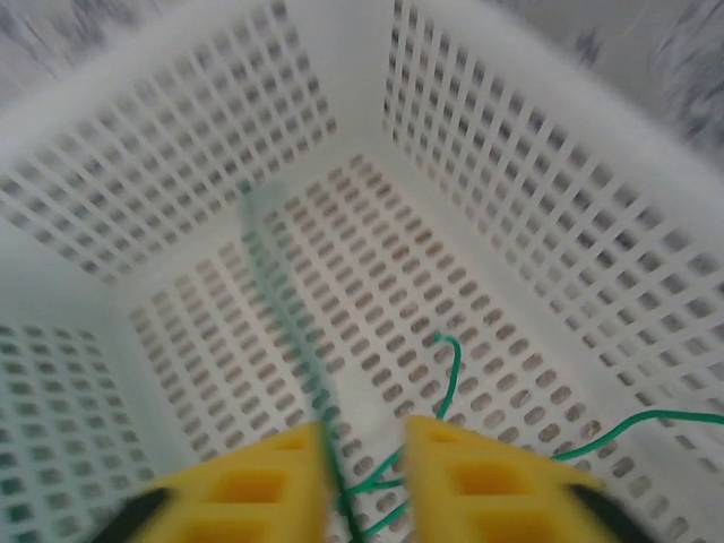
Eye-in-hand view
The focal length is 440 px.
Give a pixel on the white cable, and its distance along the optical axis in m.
No white cable visible.
How long would a straight line from pixel 440,238 to pixel 360,449 be?
About 0.12 metres.
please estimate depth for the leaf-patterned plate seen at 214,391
Not in this picture.
